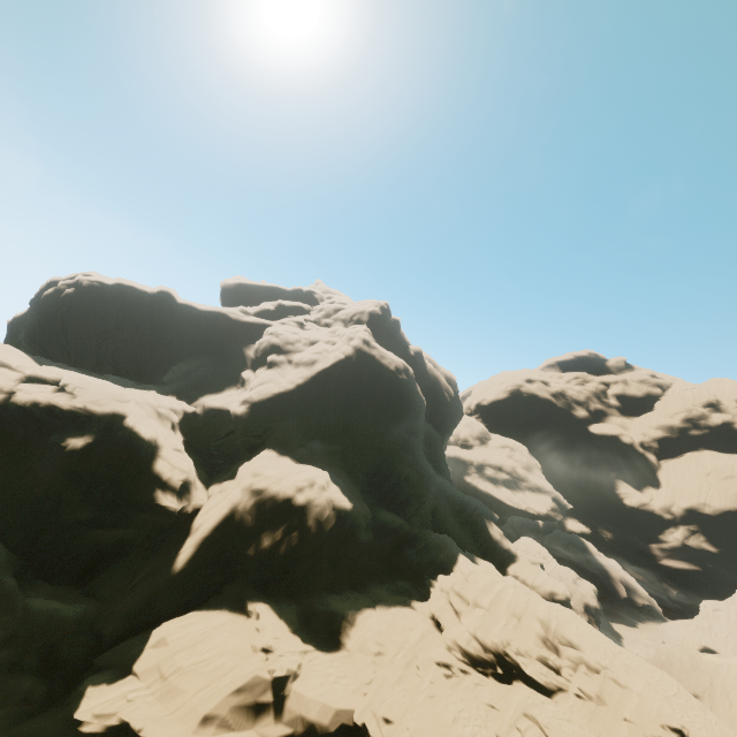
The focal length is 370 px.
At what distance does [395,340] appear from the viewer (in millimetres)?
63125

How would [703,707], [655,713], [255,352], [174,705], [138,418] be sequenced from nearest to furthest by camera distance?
[174,705]
[655,713]
[138,418]
[703,707]
[255,352]

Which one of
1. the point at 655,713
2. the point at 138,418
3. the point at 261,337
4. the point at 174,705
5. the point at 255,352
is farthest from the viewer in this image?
the point at 261,337

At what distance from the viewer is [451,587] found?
2520 centimetres

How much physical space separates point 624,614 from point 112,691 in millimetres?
84080

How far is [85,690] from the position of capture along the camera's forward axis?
623 inches

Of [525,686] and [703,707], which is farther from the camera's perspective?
[703,707]

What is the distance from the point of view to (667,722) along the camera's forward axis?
17359mm

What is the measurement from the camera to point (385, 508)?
3606 cm

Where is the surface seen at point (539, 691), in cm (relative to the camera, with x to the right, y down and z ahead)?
(901, 1702, 1942)

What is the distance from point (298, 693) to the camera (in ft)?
56.8

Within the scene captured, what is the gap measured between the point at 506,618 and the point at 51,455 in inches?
1203

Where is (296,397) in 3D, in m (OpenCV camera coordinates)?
(-7.34, 3.00, 37.59)

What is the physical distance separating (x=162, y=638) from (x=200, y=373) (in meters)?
26.2

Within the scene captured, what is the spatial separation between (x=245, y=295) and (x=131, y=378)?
25.8m

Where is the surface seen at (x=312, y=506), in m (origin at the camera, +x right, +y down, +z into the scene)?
(-3.99, 9.83, 26.31)

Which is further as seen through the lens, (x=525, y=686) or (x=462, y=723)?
(x=525, y=686)

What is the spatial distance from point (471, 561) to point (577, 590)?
132 ft

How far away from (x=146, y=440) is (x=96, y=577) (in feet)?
37.1

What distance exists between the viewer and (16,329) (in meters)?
47.2

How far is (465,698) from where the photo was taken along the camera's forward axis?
18.3 m

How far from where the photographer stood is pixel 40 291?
46.1 metres

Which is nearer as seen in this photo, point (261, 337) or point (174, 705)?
point (174, 705)
